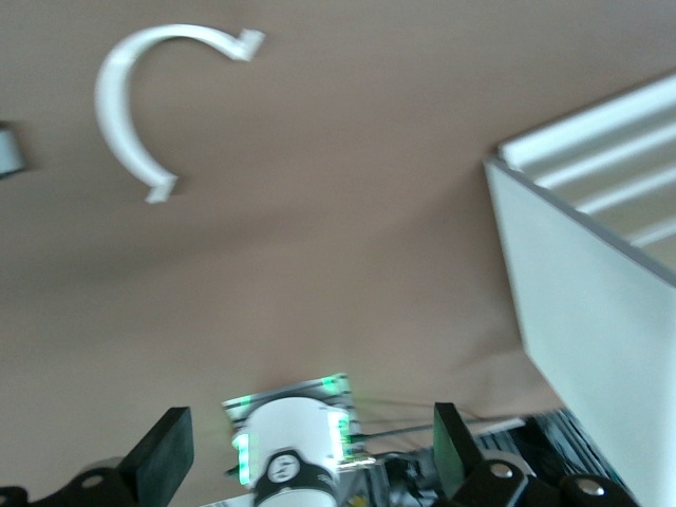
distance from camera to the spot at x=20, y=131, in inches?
roughly 15.6 inches

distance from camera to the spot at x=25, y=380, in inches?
roughly 21.6 inches

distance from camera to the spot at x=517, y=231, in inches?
roughly 19.0 inches

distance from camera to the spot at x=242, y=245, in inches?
roughly 19.5 inches

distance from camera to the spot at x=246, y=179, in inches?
roughly 17.9 inches

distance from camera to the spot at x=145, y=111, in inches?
roughly 15.9 inches

